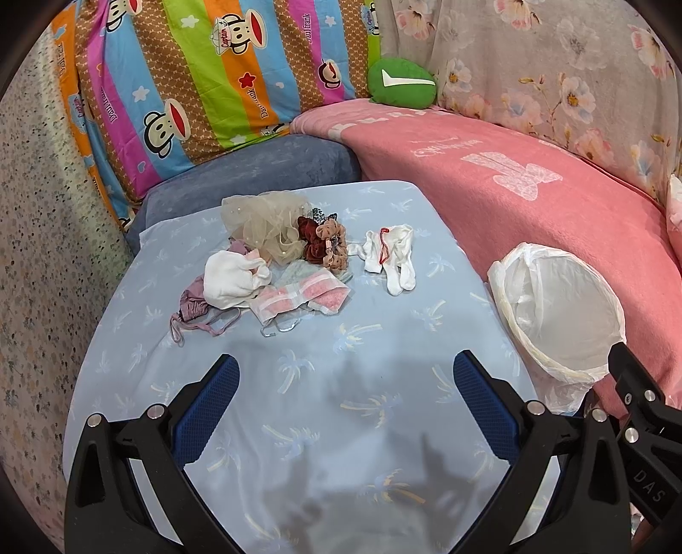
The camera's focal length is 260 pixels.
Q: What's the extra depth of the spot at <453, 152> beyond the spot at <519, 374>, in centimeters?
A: Around 34.2 cm
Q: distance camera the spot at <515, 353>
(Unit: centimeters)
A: Around 24.7 cm
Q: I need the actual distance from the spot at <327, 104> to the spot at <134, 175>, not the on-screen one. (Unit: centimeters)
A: Around 89.4 cm
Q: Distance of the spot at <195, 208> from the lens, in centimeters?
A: Around 61.4 cm
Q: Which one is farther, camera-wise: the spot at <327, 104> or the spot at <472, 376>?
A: The spot at <327, 104>
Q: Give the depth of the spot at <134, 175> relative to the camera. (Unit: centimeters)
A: Around 67.6 cm
